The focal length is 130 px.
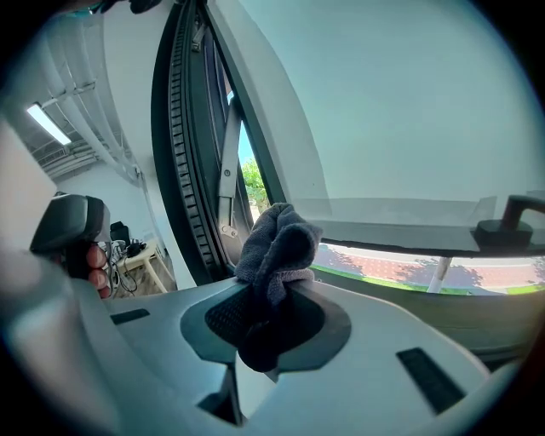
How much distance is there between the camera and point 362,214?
18.8 cm

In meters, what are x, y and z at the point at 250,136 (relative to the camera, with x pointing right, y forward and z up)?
(-0.037, 0.214, 0.141)

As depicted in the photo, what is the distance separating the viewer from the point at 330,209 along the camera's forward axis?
224 millimetres

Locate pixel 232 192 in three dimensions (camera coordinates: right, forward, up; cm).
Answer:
(-6.5, 21.3, 3.6)

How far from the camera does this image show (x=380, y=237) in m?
0.155

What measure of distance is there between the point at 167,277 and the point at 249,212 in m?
2.074

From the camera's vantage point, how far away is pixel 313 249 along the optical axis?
0.246 ft

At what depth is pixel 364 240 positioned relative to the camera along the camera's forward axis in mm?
166

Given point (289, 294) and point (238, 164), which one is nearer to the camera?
point (289, 294)

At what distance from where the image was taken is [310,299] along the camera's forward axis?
6.4cm

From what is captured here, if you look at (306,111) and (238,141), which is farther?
(238,141)

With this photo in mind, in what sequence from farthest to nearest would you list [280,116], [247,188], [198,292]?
[247,188]
[280,116]
[198,292]

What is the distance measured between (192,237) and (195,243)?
0.010 meters

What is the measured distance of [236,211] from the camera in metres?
0.251

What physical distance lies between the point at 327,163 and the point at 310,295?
0.644 feet

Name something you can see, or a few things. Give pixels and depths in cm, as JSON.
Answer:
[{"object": "cloth", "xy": [274, 248], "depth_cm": 7.8}]

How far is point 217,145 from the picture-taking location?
203 mm

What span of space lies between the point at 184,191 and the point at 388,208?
0.299m
